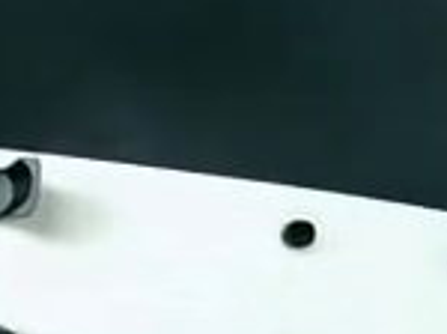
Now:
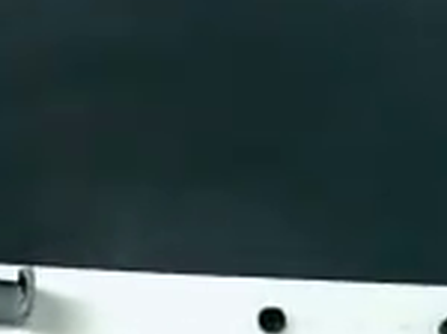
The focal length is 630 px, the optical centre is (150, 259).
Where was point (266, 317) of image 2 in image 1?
[292, 230]
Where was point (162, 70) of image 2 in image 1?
out of view
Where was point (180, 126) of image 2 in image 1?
[197, 5]
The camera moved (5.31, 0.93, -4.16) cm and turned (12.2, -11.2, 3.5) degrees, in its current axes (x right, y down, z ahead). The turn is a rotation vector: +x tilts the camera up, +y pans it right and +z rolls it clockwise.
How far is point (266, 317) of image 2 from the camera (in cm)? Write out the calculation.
Match in image 1: (292, 230)
Lens distortion: small
Without the rotation = (292, 230) rotated by (-12.2, 11.2, -3.5) degrees = (434, 355)
Parallax in x = 434 - 266 = 168 px
Pixels from centre = 434 - 150 = 284 px
Depth = (focal length × move right - pixels from centre × move ahead) / parallax = (630 × 5.31 - 284 × (-4.16)) / 168 = (3345.3 - (-1181.44)) / 168 = 4526.74 / 168 = 26.9 cm
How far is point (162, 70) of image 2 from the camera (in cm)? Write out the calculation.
Match in image 1: out of view, so can't triangulate
Estimated depth ≈ 32.5 cm
